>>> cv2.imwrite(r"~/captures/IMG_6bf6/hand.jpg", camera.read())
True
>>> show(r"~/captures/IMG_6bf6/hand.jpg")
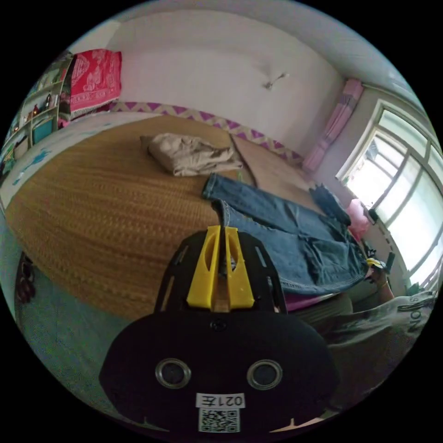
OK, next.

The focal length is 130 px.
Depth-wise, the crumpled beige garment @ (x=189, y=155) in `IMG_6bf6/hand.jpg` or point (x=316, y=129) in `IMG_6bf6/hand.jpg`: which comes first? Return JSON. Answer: {"estimate": "crumpled beige garment @ (x=189, y=155) in `IMG_6bf6/hand.jpg`"}
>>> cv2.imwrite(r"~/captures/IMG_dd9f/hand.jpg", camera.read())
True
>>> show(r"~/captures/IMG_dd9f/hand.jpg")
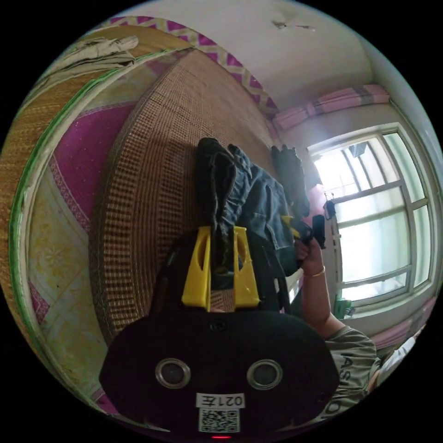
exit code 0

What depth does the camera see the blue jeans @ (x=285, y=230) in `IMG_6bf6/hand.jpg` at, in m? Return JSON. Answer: {"estimate_m": 0.47}
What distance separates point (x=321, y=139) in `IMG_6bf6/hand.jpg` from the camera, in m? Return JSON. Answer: {"estimate_m": 1.51}
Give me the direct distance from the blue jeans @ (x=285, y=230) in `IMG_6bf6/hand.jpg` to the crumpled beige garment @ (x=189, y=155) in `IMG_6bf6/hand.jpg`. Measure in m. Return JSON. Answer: {"estimate_m": 0.47}
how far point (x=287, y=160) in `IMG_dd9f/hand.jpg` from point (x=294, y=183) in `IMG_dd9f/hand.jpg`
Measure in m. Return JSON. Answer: {"estimate_m": 0.17}
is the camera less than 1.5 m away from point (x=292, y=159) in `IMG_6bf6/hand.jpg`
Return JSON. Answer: {"estimate": false}
